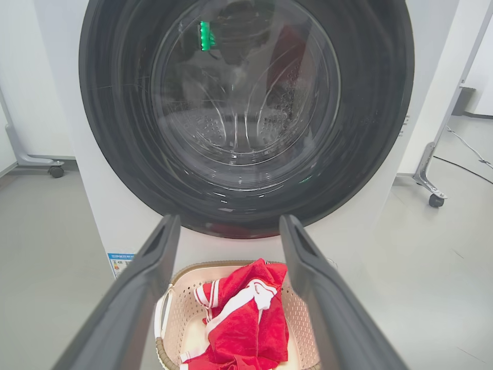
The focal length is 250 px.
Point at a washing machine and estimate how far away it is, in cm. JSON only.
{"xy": [242, 102], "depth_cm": 42.7}
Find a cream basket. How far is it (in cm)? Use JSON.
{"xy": [180, 314], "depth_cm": 51.3}
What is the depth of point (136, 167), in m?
0.411
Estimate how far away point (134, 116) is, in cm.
38.4
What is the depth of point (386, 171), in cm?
45.8
